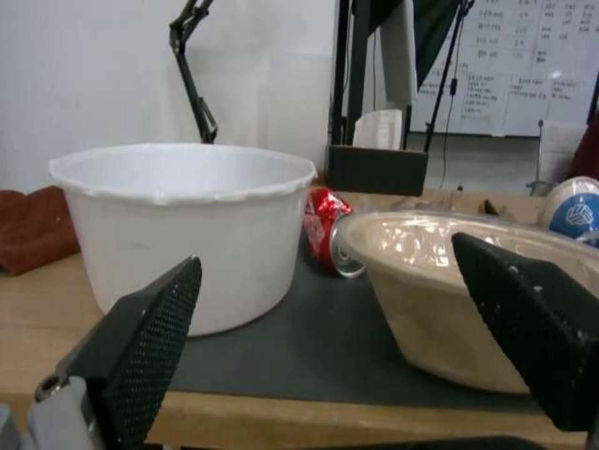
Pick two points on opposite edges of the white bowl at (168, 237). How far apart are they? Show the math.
True size ≈ 16.7 cm
Opposite edges: (76, 231), (297, 246)
Size in pixels = sqrt((297 - 76)^2 + (246 - 231)^2) = 222 px
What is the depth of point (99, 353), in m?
0.073
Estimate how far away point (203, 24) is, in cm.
73.8
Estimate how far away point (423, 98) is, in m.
2.480
